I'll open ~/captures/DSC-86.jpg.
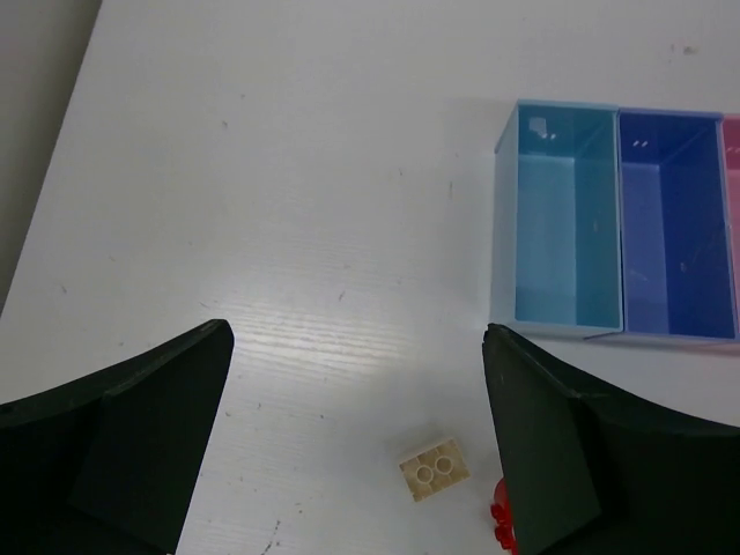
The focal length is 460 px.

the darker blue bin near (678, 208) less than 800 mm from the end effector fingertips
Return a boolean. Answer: true
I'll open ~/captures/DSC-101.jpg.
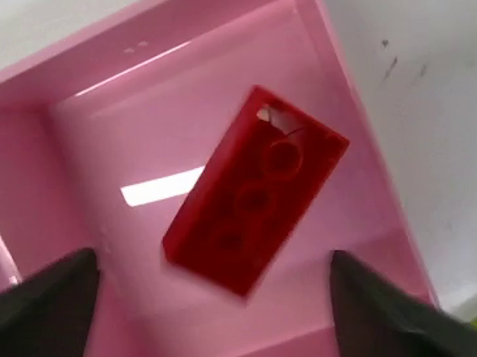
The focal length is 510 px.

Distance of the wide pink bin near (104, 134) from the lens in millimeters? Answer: 257
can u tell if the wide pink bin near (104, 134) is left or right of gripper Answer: left
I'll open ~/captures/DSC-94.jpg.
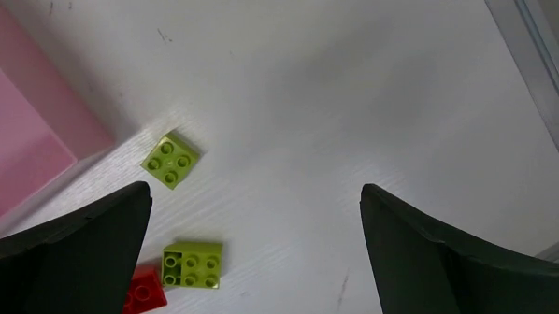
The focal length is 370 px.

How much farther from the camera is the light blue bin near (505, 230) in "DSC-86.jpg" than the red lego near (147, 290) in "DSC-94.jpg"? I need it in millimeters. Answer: 55
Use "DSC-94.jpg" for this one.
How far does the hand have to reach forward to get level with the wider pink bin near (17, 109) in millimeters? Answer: 120
